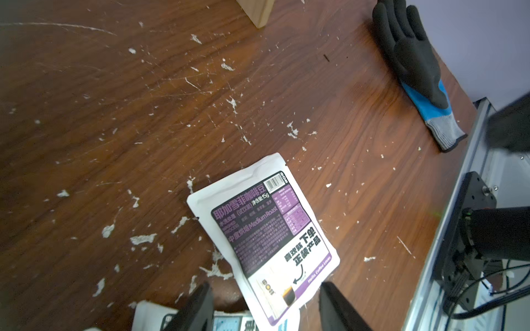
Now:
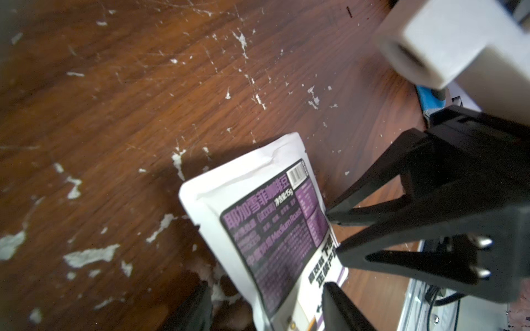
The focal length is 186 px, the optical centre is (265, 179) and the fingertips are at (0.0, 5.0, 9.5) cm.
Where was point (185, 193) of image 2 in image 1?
[190, 200]
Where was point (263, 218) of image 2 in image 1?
[241, 213]
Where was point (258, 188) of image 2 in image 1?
[238, 194]
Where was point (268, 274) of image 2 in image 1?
[245, 249]
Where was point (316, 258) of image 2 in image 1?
[293, 243]
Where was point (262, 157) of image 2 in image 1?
[244, 174]
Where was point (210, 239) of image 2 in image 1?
[206, 226]
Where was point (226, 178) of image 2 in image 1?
[216, 189]
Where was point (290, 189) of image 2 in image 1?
[267, 194]
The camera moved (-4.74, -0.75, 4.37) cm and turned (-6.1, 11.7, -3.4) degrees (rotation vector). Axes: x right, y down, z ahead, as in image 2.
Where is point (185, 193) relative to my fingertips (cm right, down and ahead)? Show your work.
In image 1: (190, 200)
Lens distortion: small
Corrected for the turn = (190, 200) rotated by (6.1, -11.7, 3.4) degrees = (141, 175)
Disparity in x = 141 − 185 = -44 px
Pixels from centre = 141 − 265 = -124 px
Depth = (focal length × move right − pixels from centre × move ahead) ÷ disparity = (186 × (-4.74) − (-124) × 4.37) ÷ (-44) = (-881.64 − (-541.88)) ÷ (-44) = -339.76 ÷ (-44) = 7.7 cm
Right of the camera = (x − centre x) × depth ÷ focal length = (185 − 265) × 7.7 ÷ 186 = -3.3 cm
Down from the camera = (y − centre y) × depth ÷ focal length = (193 − 179) × 7.7 ÷ 186 = 0.6 cm
From the fingertips = (right, down, depth) − fingertips = (-3.3, 0.6, 7.7) − (0.0, 5.0, 9.5) = (-3.3, -4.4, -1.8) cm
Would the fingertips close on that exact spot? no
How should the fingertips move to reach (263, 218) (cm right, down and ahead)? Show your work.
In image 1: (241, 213)
Lens distortion: small
Corrected for the turn = (241, 213) rotated by (6.1, -11.7, 3.4) degrees = (200, 191)
Disparity in x = 200 − 263 = -63 px
Pixels from centre = 200 − 265 = -65 px
Depth = (focal length × move right − pixels from centre × move ahead) ÷ disparity = (186 × (-4.74) − (-65) × 4.37) ÷ (-63) = (-881.64 − (-284.05)) ÷ (-63) = -597.59 ÷ (-63) = 9.5 cm
Right of the camera ≈ -0.1 cm
Down from the camera ≈ 1.8 cm
From the fingertips = (right, down, depth) − fingertips = (-0.1, 1.8, 9.5) − (0.0, 5.0, 9.5) = (-0.1, -3.2, 0.0) cm
Would the fingertips close on that exact spot? no
